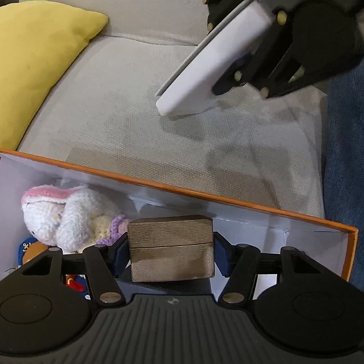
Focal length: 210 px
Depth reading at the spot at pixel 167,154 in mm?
243 millimeters
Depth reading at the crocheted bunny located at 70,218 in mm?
156 millimeters
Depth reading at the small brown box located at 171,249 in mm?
130 millimeters
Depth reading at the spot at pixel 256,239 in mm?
203 millimeters
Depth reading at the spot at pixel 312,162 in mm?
230 millimeters
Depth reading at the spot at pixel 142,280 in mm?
129 millimeters
